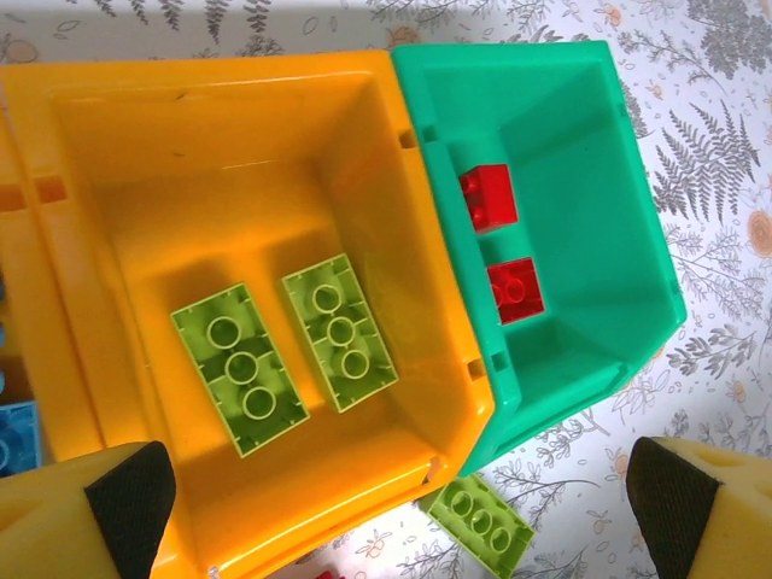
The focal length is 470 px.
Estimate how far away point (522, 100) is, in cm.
24.3
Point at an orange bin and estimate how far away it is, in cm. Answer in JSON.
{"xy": [72, 241], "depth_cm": 12.4}
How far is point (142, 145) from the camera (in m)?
0.17
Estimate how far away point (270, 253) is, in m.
0.22
